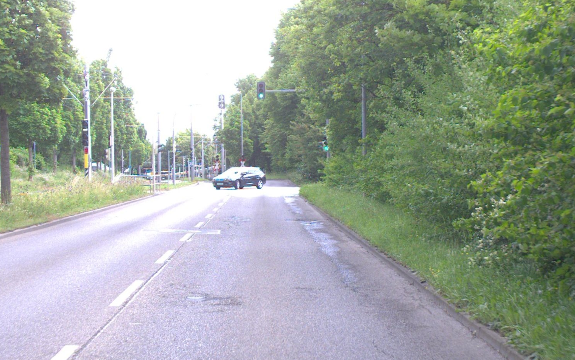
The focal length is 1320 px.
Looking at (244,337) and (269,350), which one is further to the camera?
(244,337)

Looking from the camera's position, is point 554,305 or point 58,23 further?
point 58,23

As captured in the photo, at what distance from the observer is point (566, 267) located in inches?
484

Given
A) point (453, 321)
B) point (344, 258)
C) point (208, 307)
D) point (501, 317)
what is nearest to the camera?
point (501, 317)

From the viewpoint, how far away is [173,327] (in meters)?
12.6

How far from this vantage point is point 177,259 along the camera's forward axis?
21382mm

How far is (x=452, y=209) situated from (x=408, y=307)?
4583 millimetres

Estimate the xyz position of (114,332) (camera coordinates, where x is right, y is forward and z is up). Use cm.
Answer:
(-159, 1217, -139)

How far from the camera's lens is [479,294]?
12.5m

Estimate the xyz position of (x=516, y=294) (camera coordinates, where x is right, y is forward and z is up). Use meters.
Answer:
(2.06, 11.96, -1.03)

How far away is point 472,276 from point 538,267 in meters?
1.19

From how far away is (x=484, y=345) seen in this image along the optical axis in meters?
11.3

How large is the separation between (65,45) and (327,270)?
14.9m

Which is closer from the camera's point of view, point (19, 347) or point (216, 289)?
point (19, 347)

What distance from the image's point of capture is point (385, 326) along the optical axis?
12.8 metres

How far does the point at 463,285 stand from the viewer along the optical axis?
13.7m

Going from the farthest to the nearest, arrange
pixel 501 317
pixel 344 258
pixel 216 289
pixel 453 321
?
pixel 344 258 → pixel 216 289 → pixel 453 321 → pixel 501 317

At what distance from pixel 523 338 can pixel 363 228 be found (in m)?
18.3

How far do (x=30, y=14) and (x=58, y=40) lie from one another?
3.23 feet

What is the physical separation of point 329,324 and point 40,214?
2162 cm

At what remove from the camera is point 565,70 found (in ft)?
36.7

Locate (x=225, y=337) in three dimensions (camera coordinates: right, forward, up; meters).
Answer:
(-0.56, 11.83, -1.40)

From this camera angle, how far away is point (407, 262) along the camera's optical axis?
19.4 meters
